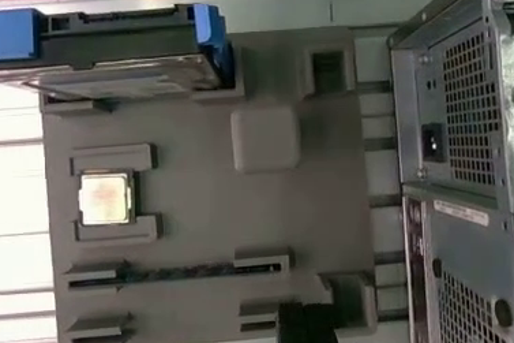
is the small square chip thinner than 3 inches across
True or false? true
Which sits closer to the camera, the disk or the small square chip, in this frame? the disk
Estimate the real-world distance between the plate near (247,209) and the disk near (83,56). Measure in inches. 7.1 inches
